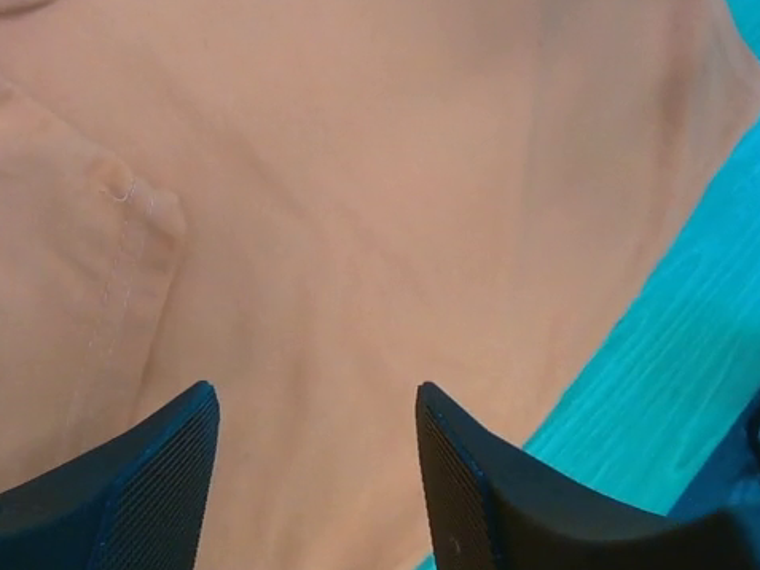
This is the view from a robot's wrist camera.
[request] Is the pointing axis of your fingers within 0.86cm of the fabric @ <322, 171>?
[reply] Nope
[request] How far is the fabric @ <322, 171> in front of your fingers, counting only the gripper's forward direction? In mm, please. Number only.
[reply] 107
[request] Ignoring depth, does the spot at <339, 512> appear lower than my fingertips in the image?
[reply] Yep
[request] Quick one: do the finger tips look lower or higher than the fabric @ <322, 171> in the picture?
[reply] Lower
